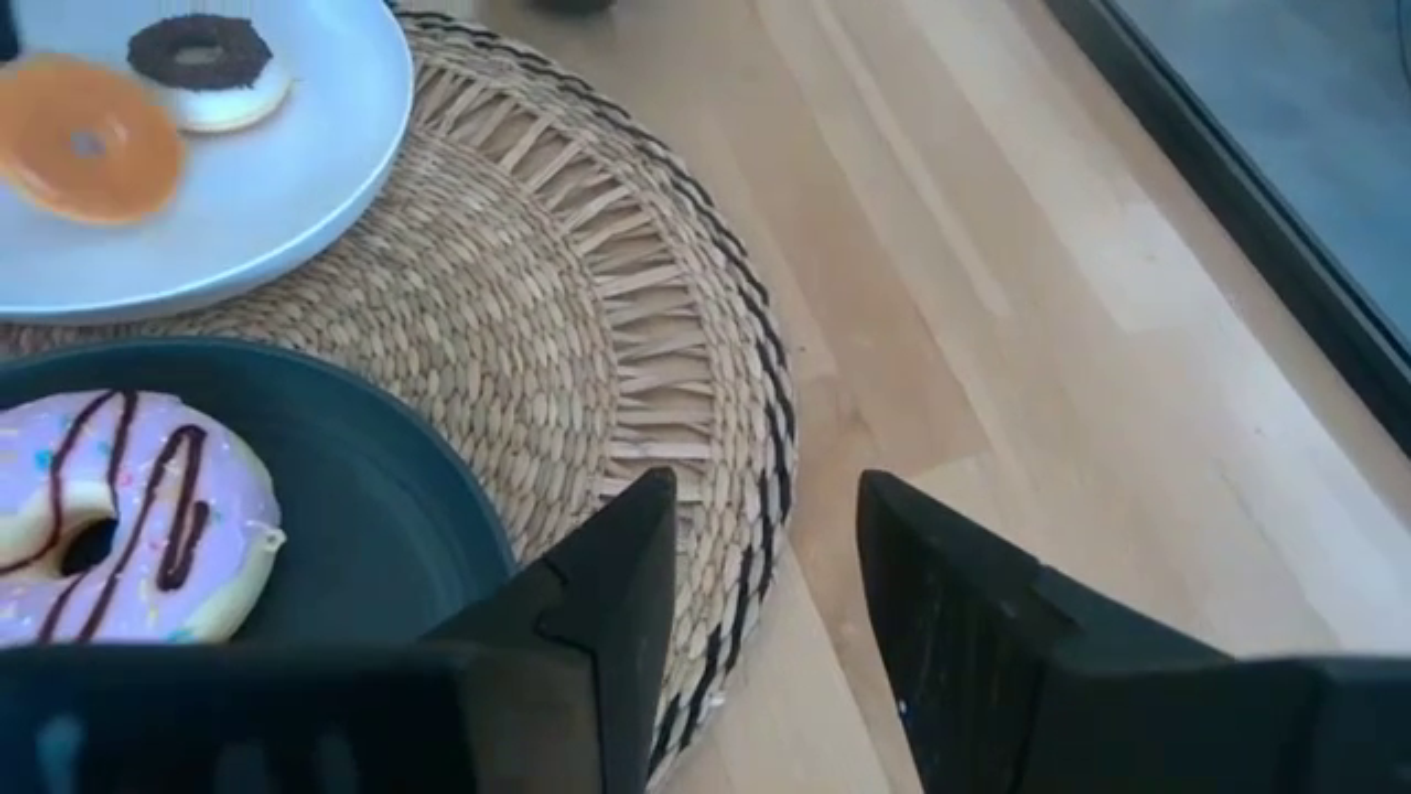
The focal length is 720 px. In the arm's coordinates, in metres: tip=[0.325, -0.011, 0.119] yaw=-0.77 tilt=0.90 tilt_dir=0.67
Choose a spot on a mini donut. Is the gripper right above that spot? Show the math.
Mini donut: pixel (120, 455)
Where the gripper would land: (679, 665)
Error right in the picture ≈ -0.149 m
Error up in the picture ≈ 0.039 m
Picture right, in the arm's axes = (cos(yaw), sin(yaw)) = (cos(-0.77), sin(-0.77)) = (0.718, -0.696)
Picture up, in the arm's axes = (-sin(yaw), cos(yaw)) = (0.696, 0.718)
Move = error right · picture right + error up · picture up = -0.149 · (0.718, -0.696) + 0.039 · (0.696, 0.718) = (-0.080, 0.132) m
New position = tip + move = (0.325, -0.011) + (-0.080, 0.132) = (0.245, 0.121) m
Distance to move = √((-0.080)² + 0.132²) = 0.154 m
Lined up (within 0.02 m)? 0.154 ≥ 0.02, so no
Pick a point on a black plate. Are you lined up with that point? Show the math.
Black plate: pixel (393, 554)
Where the gripper would land: (679, 665)
Error right in the picture ≈ -0.087 m
Error up in the picture ≈ 0.026 m
Picture right, in the arm's axes = (cos(yaw), sin(yaw)) = (cos(-0.77), sin(-0.77)) = (0.718, -0.696)
Picture up, in the arm's axes = (-sin(yaw), cos(yaw)) = (0.696, 0.718)
Move = error right · picture right + error up · picture up = -0.087 · (0.718, -0.696) + 0.026 · (0.696, 0.718) = (-0.044, 0.079) m
New position = tip + move = (0.325, -0.011) + (-0.044, 0.079) = (0.281, 0.068) m
Distance to move = √((-0.044)² + 0.079²) = 0.090 m
Lined up (within 0.02 m)? 0.090 ≥ 0.02, so no
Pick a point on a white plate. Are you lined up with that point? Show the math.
White plate: pixel (287, 177)
Where the gripper would land: (679, 665)
Error right in the picture ≈ -0.152 m
Error up in the picture ≈ 0.164 m
Picture right, in the arm's axes = (cos(yaw), sin(yaw)) = (cos(-0.77), sin(-0.77)) = (0.718, -0.696)
Picture up, in the arm's axes = (-sin(yaw), cos(yaw)) = (0.696, 0.718)
Move = error right · picture right + error up · picture up = -0.152 · (0.718, -0.696) + 0.164 · (0.696, 0.718) = (0.005, 0.224) m
New position = tip + move = (0.325, -0.011) + (0.005, 0.224) = (0.330, 0.213) m
Distance to move = √(0.005² + 0.224²) = 0.224 m
Lined up (within 0.02 m)? 0.224 ≥ 0.02, so no
